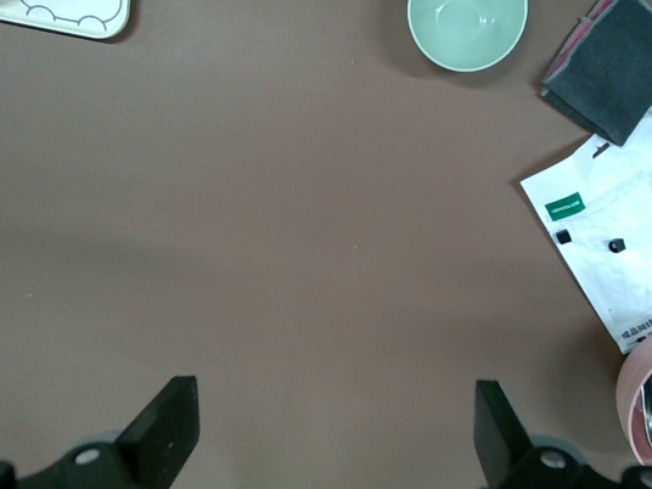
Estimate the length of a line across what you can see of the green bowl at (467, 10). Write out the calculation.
Physical span ≈ 12.1 cm
Edges: (408, 7), (527, 7)
Span in the image = 527 − 408 = 119 px
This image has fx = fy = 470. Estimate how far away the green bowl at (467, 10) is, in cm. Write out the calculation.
Depth = focal length × physical span / span in the image = 470 × 12.1 / 119 = 47.8 cm
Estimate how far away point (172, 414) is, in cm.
13.0
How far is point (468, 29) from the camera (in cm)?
51.4
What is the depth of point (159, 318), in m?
0.589
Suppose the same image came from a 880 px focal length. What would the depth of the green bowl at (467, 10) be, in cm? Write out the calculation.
Depth = focal length × physical span / span in the image = 880 × 12.1 / 119 = 89.5 cm
